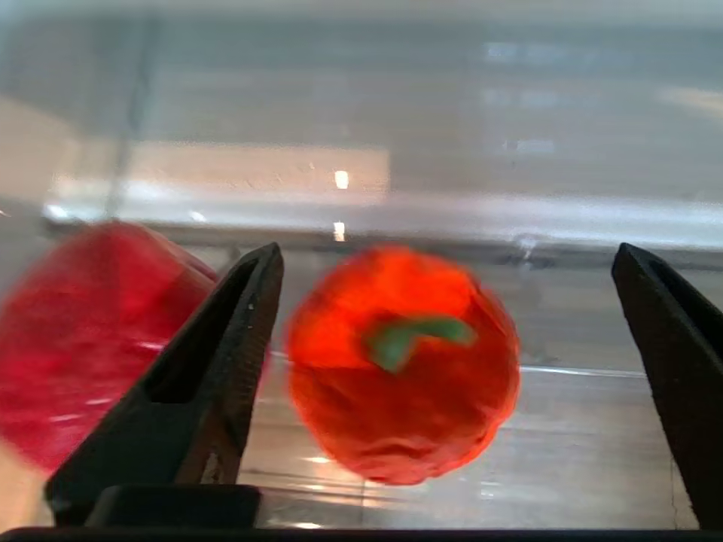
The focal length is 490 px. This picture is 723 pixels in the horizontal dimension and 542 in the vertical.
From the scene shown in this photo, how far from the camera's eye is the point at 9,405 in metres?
0.137

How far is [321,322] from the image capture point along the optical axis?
13.0 centimetres

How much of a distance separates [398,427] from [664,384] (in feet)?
0.195

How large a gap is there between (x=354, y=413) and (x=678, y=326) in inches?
2.91

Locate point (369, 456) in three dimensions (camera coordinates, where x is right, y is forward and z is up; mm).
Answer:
(2, 115, -44)

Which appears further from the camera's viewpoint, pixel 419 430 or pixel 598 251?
pixel 598 251

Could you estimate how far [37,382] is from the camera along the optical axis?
137 mm

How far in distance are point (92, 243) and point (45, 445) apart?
2.16 inches

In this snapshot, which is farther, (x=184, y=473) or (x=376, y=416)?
(x=376, y=416)

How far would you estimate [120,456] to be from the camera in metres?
0.068

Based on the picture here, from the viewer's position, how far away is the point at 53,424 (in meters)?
0.134

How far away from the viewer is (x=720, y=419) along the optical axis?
0.250ft

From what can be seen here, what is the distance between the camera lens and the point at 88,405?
0.439 ft

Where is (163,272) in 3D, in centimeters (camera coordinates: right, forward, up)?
(-5.7, 14.6, 0.0)

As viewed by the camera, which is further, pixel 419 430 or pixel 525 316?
pixel 525 316

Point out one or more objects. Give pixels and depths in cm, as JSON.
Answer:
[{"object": "round fruit", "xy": [78, 339], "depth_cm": 13.8}]

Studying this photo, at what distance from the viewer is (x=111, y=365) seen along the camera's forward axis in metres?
0.136
